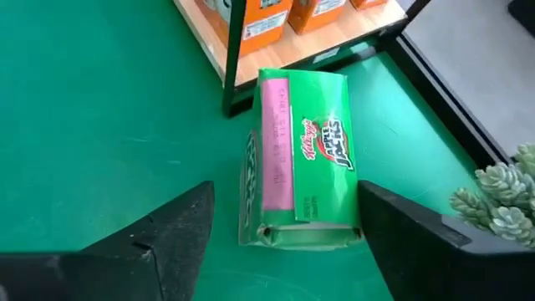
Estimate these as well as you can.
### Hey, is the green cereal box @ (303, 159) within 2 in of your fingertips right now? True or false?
true

